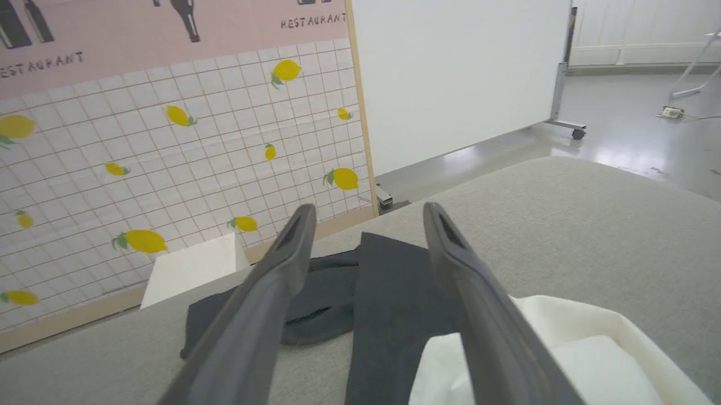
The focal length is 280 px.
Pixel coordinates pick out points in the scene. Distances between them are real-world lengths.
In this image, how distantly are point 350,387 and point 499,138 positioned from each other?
1.704 m

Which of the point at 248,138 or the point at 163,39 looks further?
the point at 248,138

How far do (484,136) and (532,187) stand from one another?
105.4cm

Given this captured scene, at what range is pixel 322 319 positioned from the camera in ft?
0.894

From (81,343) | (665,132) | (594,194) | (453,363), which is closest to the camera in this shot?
(453,363)

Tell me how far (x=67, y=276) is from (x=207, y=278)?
40.6 centimetres

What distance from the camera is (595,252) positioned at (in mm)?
302

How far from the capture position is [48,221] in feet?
2.102

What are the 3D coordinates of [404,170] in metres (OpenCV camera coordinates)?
(0.223, -0.110, 1.346)

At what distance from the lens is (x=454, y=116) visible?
4.158 feet

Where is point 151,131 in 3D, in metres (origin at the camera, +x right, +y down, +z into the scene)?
(-0.499, -0.150, 0.660)

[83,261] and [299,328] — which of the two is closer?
[299,328]

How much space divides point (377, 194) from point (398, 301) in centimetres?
79.9

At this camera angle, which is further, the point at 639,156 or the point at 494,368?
the point at 639,156

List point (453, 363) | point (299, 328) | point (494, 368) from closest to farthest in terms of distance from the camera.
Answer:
point (494, 368) < point (453, 363) < point (299, 328)

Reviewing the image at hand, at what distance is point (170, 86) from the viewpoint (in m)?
0.639

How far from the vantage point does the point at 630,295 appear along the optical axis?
0.249 m

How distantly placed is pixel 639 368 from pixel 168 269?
91.4cm

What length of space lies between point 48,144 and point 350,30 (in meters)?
0.768

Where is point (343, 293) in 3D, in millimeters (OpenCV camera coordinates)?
(-15, 109, 298)

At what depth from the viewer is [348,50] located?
30.38 inches

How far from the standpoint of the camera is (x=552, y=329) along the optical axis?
21.0 cm

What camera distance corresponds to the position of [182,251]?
0.802m
